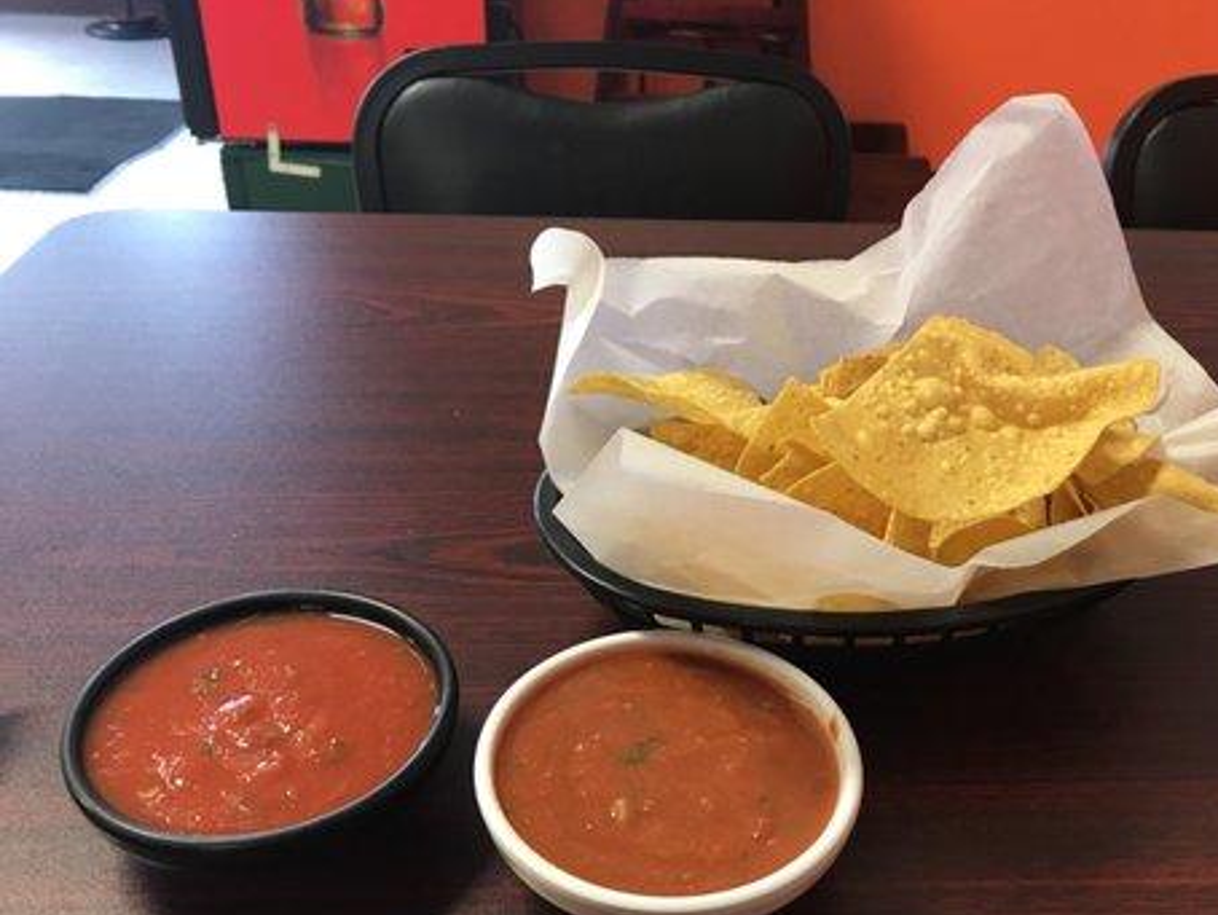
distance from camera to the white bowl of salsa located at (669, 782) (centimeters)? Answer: Approximately 59 cm.
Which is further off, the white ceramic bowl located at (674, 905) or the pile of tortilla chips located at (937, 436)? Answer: The pile of tortilla chips is the farther one.
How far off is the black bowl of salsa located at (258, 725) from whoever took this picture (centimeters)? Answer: It's about 60 cm away.
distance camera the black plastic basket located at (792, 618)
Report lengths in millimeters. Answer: Around 638 mm.
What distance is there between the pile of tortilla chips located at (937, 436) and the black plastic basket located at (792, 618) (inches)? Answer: approx 3 in
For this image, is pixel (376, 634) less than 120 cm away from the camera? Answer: yep
